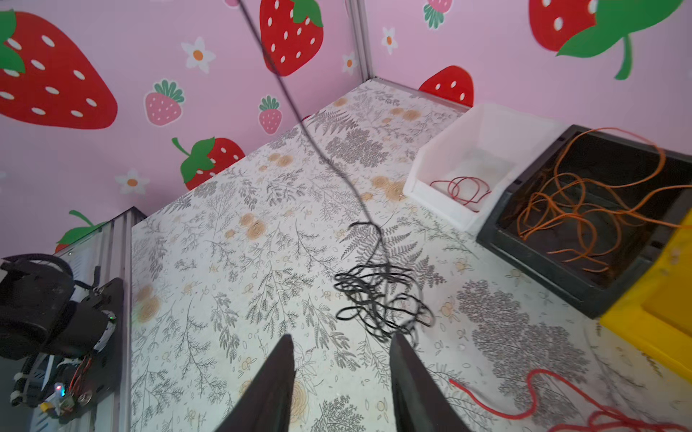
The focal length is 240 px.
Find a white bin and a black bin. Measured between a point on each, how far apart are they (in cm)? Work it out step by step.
White bin: pixel (491, 144), depth ≈ 40.4 cm
Black bin: pixel (611, 159), depth ≈ 28.5 cm
Offset across the image ≈ 8.2 cm
Depth offset = 40.4 - 28.5 = 11.9 cm
Total distance = sqrt(offset across the image^2 + depth offset^2) = sqrt(8.2^2 + 11.9^2) = 14.5 cm
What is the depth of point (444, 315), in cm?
28.3
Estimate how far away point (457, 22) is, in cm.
47.0
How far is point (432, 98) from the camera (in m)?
0.58
